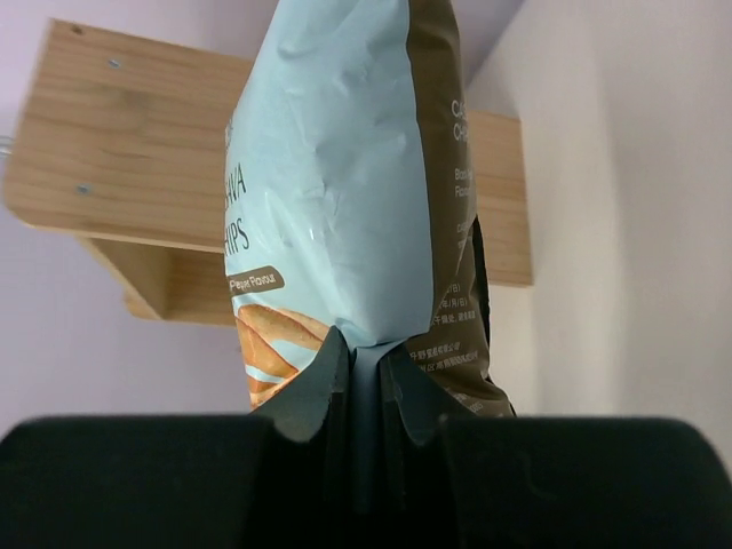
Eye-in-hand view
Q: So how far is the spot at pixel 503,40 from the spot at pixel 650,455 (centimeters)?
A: about 66.0 cm
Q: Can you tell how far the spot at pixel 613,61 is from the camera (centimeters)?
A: about 38.1 cm
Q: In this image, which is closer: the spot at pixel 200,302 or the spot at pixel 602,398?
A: the spot at pixel 602,398
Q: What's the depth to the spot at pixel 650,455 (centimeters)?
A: about 3.2 cm
